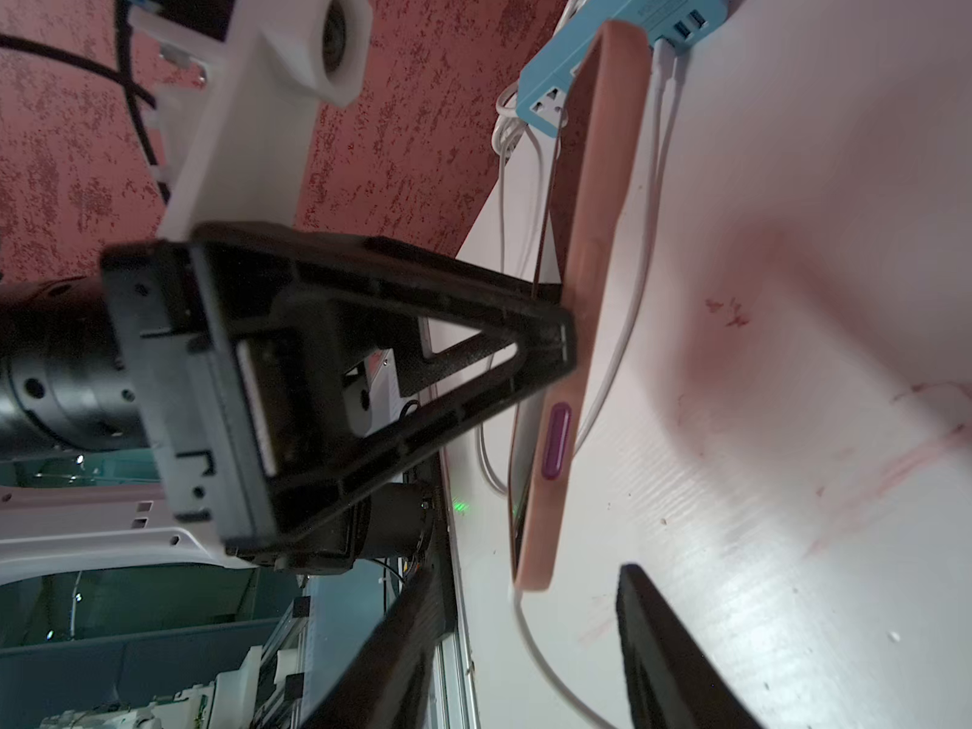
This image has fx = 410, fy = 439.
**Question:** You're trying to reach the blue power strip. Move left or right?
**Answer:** right

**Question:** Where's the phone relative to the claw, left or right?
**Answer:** right

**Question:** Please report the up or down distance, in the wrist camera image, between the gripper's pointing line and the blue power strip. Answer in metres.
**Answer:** up: 0.144 metres

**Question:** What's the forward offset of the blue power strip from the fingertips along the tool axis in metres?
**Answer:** 0.233 metres

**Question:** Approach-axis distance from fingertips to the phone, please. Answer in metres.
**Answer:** 0.042 metres

